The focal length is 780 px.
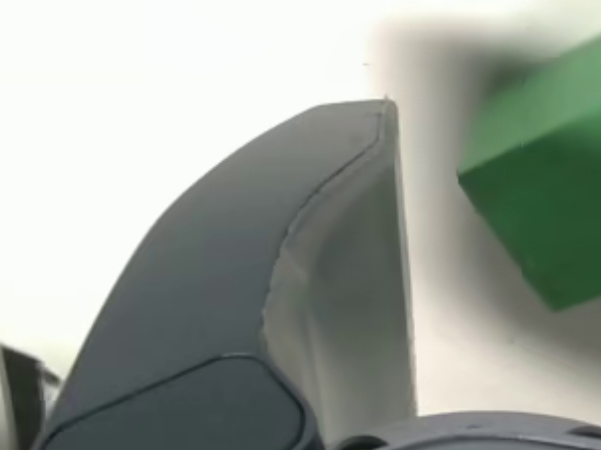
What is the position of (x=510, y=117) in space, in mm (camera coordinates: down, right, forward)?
(-23, 45, 160)

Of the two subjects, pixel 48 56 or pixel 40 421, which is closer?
pixel 48 56

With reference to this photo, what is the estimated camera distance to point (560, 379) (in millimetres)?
227

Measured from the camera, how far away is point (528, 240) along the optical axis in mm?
156

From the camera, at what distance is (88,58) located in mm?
222

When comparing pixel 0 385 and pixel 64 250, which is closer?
pixel 64 250

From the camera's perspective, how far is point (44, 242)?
27.4 cm

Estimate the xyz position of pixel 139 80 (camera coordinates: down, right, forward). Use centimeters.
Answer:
(-4.0, -4.4, 21.9)

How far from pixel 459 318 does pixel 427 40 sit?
8.7cm

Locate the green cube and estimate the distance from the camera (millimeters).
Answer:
[596,163], 141 millimeters

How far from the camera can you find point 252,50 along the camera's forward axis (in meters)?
0.201

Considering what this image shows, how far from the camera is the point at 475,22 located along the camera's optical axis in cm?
17.5

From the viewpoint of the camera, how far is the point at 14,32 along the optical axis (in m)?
0.226

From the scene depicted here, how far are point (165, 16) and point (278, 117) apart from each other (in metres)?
0.039

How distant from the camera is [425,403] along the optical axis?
0.253 m

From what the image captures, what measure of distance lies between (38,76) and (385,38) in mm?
107

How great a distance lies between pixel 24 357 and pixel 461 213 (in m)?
0.194

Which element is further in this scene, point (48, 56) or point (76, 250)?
point (76, 250)
